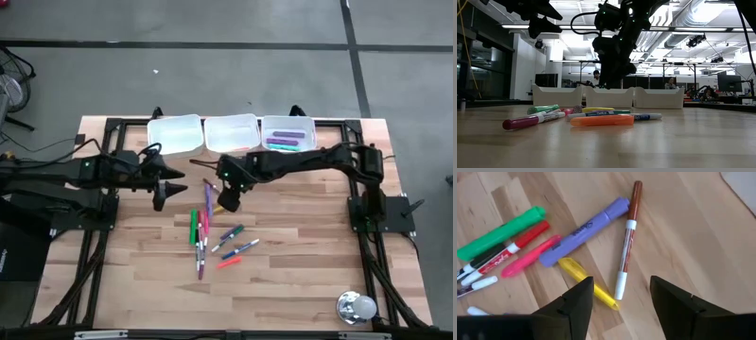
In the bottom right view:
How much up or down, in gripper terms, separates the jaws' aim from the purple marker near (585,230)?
up by 23 mm
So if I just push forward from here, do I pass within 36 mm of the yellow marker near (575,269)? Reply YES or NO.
NO
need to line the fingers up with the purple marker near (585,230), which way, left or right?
left
